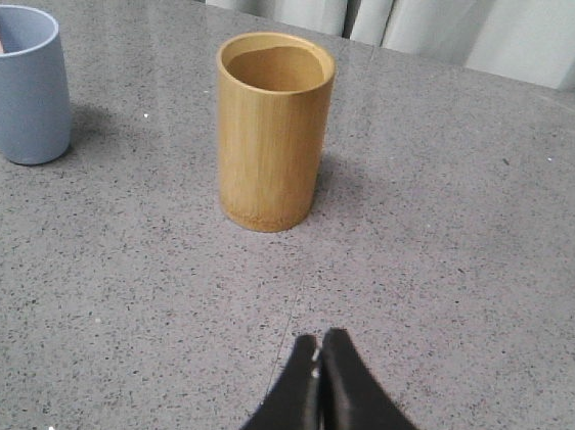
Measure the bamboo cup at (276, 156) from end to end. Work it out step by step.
True size ≈ 14.8 cm
Endpoints: (276, 33), (276, 231)
Size in the image = 231 - 33 = 198 px
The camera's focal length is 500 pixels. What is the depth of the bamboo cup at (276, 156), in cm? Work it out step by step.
Depth = focal length · true size / size in the image = 500 · 14.8 / 198 = 37.4 cm
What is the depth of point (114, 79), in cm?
52.3
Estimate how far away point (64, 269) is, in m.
0.354
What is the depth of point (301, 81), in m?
0.387
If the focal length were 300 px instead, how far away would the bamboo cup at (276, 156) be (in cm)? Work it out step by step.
Depth = focal length · true size / size in the image = 300 · 14.8 / 198 = 22.4 cm
